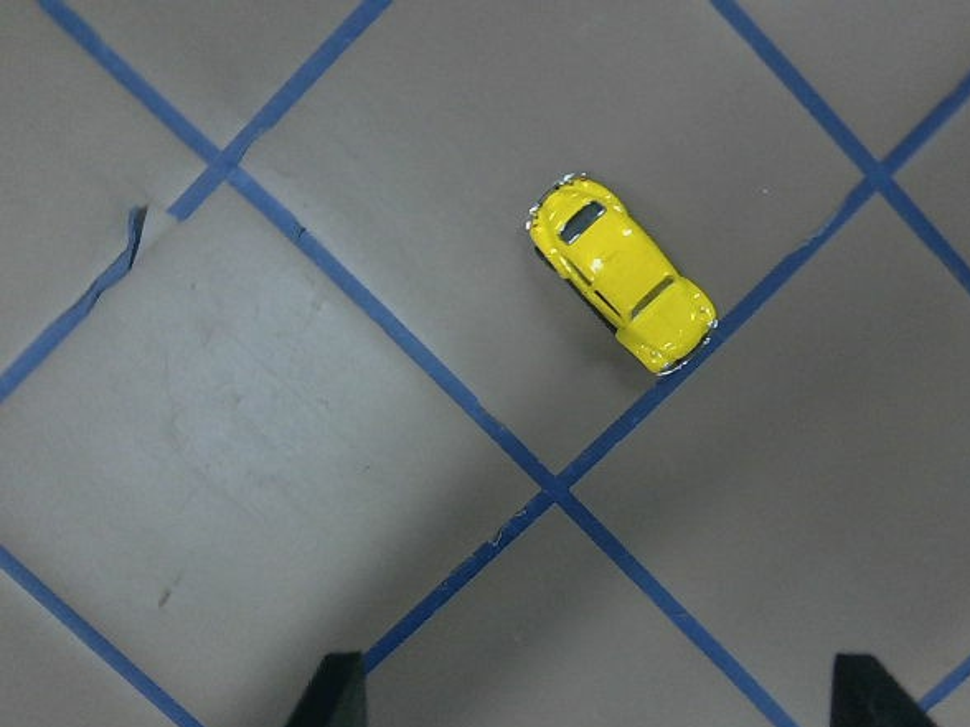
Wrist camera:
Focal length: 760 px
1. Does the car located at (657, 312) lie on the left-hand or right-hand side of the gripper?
right
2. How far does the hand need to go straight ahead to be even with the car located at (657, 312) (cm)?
21.1 centimetres
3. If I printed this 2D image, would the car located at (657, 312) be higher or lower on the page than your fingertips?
higher
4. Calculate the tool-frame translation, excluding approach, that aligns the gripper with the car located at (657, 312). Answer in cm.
4.7 centimetres to the right and 7.7 centimetres up
